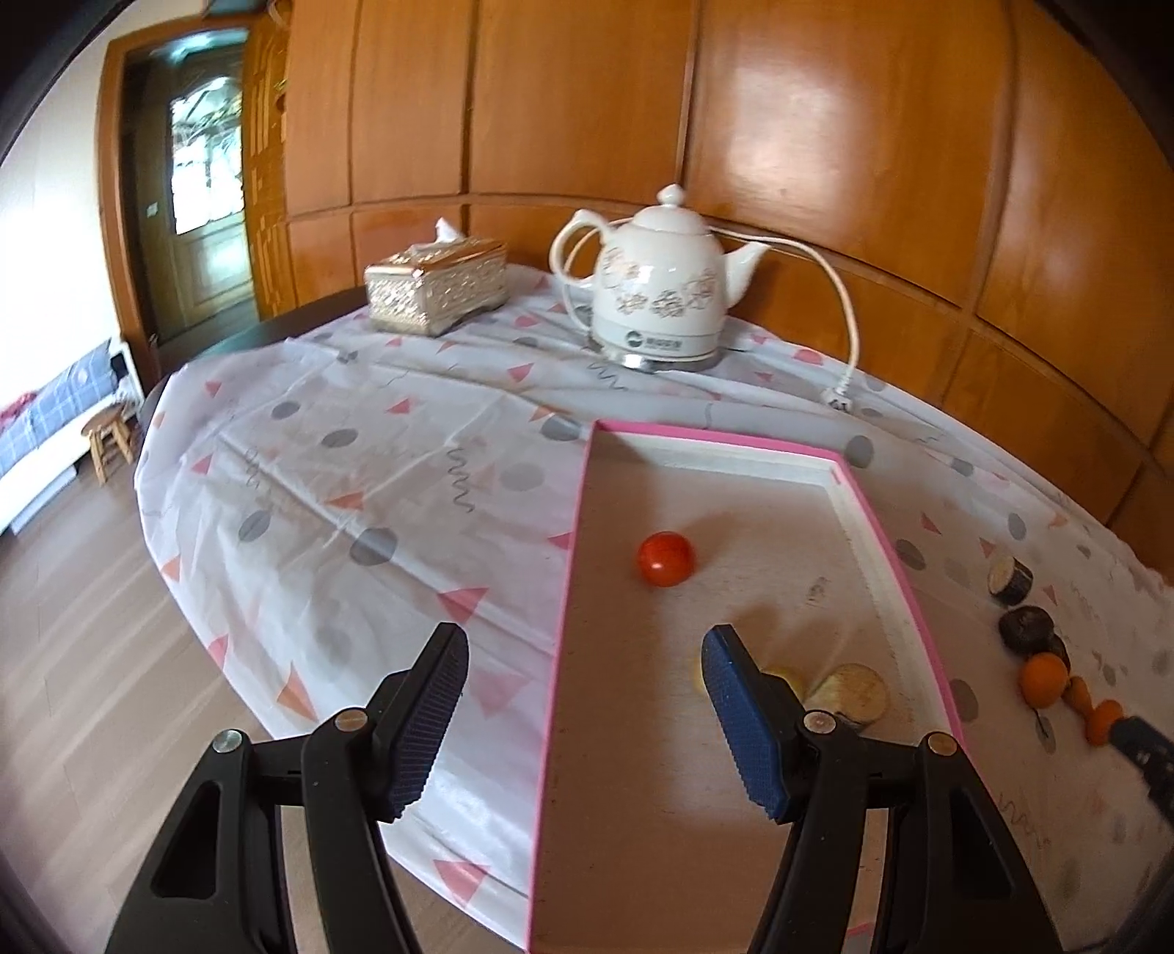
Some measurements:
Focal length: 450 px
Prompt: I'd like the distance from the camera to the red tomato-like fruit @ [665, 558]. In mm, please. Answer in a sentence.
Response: In this image, the depth of the red tomato-like fruit @ [665, 558] is roughly 220 millimetres.

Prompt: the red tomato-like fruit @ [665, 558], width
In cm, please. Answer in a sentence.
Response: The span of the red tomato-like fruit @ [665, 558] from edge to edge is 3 centimetres.

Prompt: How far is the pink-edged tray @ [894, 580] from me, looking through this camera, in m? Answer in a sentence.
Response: Along the camera's viewing axis, the pink-edged tray @ [894, 580] is 0.21 metres out.

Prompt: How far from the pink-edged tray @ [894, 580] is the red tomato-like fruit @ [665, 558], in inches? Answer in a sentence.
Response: The direct distance between the red tomato-like fruit @ [665, 558] and the pink-edged tray @ [894, 580] works out to 6 inches.

